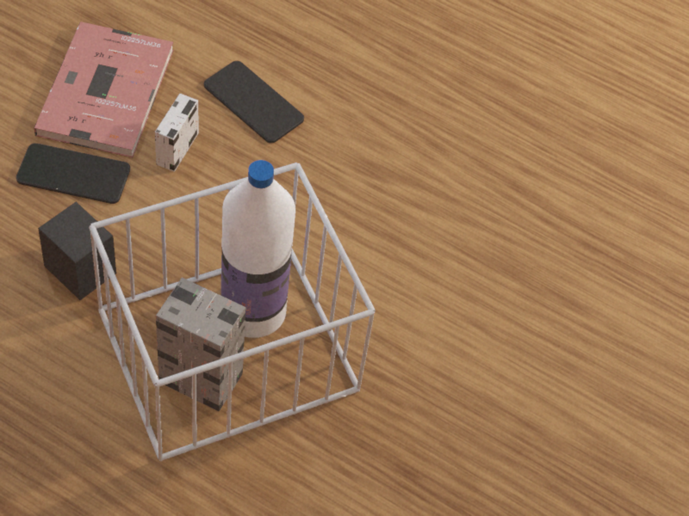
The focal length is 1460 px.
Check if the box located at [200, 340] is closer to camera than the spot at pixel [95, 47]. yes
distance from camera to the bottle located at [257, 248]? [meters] 1.76 m
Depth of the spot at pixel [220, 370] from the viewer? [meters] 1.79 m
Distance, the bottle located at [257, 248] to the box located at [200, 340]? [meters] 0.13 m
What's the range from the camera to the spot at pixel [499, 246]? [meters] 2.05 m
